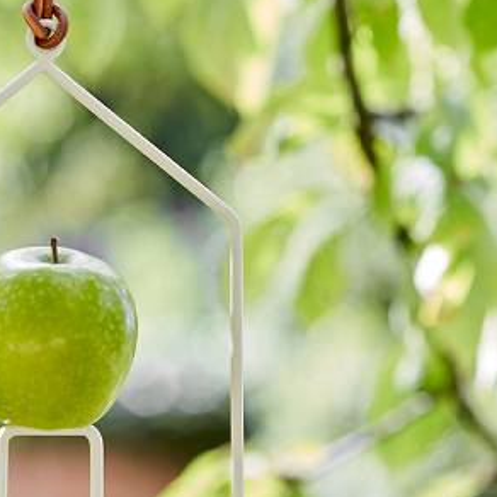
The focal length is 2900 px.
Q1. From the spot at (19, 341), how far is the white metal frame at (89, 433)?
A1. 45 mm.

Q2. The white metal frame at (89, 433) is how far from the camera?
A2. 1110 mm.

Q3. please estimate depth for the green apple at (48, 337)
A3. 1117 mm.

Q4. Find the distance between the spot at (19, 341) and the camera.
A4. 1118 mm.

